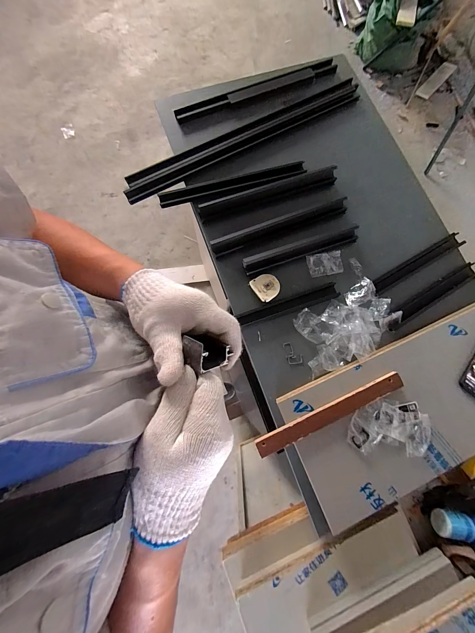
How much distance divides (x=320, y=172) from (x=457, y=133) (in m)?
1.892

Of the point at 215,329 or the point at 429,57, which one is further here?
the point at 429,57

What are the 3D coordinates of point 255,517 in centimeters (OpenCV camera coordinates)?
(5.2, 53.8, 74.3)

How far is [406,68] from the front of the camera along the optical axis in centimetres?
166.8

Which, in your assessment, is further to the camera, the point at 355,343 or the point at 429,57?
the point at 429,57

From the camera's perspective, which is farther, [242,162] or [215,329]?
[242,162]

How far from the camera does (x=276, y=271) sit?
65.7cm

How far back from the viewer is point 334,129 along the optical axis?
731 mm

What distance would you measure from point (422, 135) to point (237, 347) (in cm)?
222.7

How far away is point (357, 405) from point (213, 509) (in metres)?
1.014

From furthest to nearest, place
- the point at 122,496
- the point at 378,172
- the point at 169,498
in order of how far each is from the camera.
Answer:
the point at 378,172 → the point at 169,498 → the point at 122,496

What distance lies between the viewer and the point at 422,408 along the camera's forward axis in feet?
1.922

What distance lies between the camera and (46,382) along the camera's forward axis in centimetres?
19.2

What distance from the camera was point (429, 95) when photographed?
167.4cm

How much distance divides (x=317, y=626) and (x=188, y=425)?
0.630 meters

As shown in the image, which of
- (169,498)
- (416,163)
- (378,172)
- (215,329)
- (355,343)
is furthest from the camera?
(416,163)

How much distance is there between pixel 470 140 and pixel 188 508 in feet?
8.552

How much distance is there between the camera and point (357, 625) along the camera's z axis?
53.1 centimetres

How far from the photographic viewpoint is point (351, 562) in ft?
1.963

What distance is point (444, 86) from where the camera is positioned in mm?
1657

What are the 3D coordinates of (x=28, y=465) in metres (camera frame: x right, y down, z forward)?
(-0.112, 0.079, 0.149)

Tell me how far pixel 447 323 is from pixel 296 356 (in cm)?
39.0

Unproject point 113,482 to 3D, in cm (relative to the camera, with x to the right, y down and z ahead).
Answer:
(-7.9, 10.5, 17.8)
